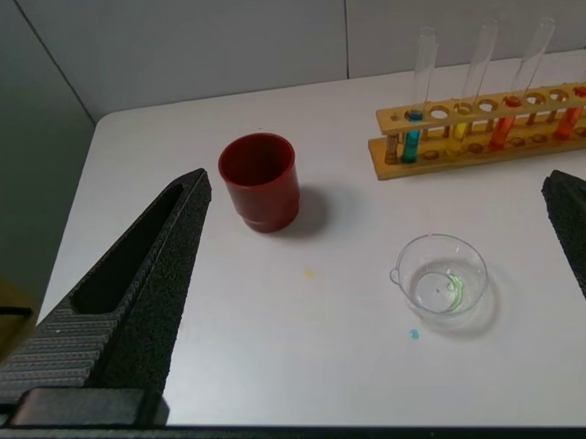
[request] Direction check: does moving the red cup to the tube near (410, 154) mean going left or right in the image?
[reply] right
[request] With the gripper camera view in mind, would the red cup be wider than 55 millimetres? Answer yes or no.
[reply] Yes.
